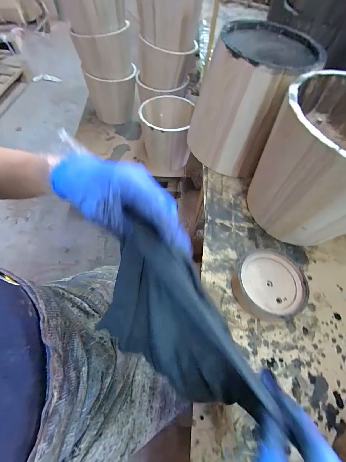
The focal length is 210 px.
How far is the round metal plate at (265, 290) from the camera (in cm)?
33.7
